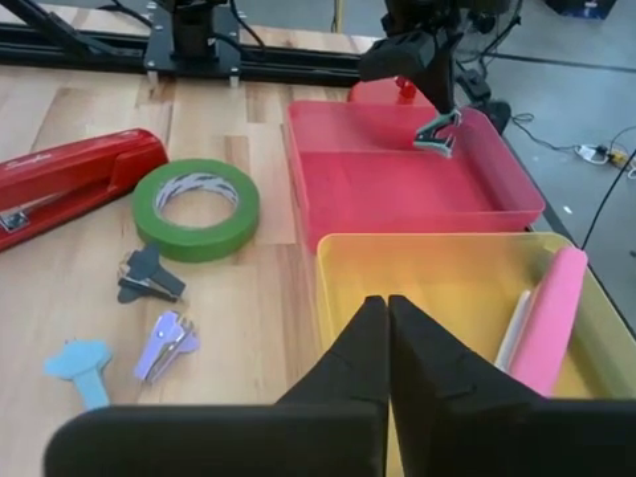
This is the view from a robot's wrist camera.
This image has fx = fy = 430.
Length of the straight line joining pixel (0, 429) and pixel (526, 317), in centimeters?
40.0

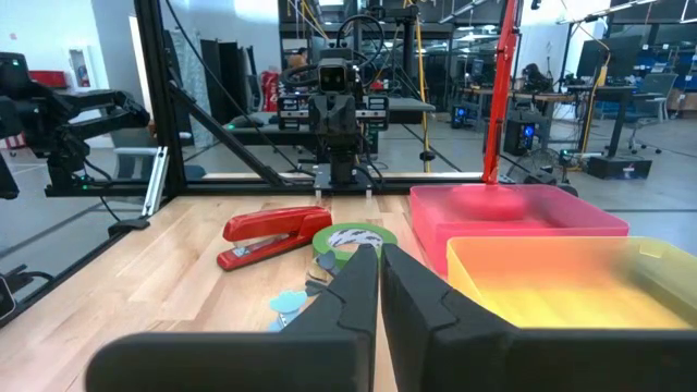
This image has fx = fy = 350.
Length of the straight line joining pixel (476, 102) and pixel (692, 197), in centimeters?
349.4

